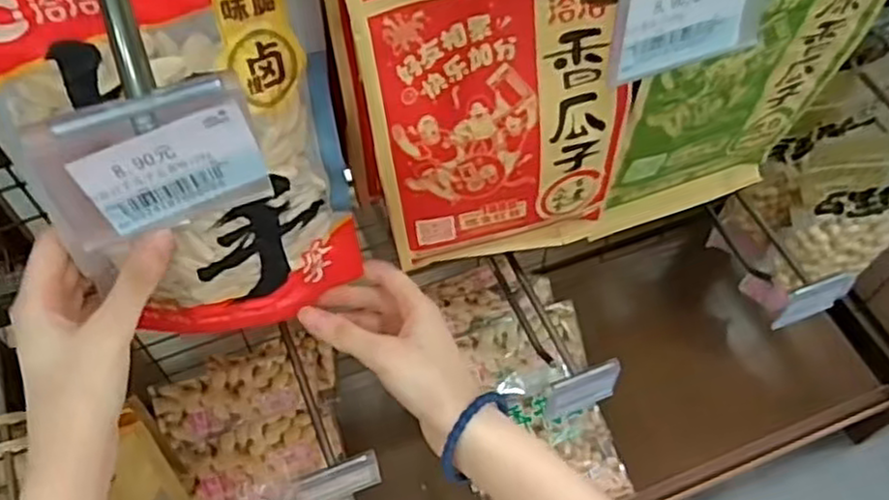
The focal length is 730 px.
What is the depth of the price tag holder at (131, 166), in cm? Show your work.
Opposite edges: (48, 214), (251, 125)
Actual size ≈ 5.3 cm
Size in the image = √((251 - 48)² + (214 - 125)²) = 222 px
Depth = focal length × actual size / size in the image = 730 × 5.3 / 222 = 17.4 cm
